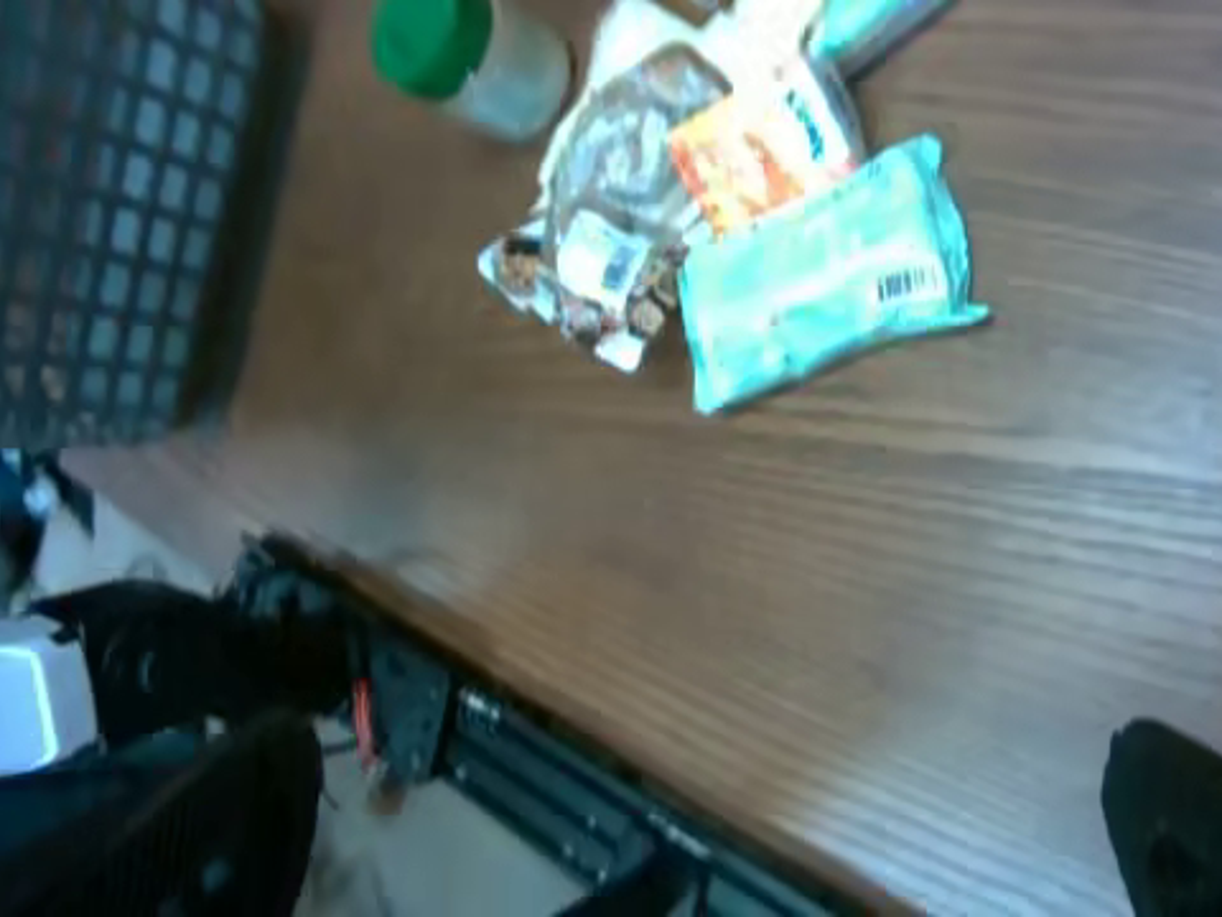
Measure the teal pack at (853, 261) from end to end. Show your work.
True span ≈ 12.0 cm
Edges: (685, 319), (962, 224)
Apparent span = √((962 − 685)² + (319 − 224)²) = 293 px
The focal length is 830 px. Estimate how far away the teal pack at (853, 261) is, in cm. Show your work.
Distance from the camera = focal length × true span / apparent span = 830 × 12.0 / 293 = 34.0 cm
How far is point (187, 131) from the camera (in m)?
0.548
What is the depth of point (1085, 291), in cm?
30.3
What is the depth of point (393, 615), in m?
0.511
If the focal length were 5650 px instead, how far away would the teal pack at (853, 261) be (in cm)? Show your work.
Distance from the camera = focal length × true span / apparent span = 5650 × 12.0 / 293 = 231.4 cm
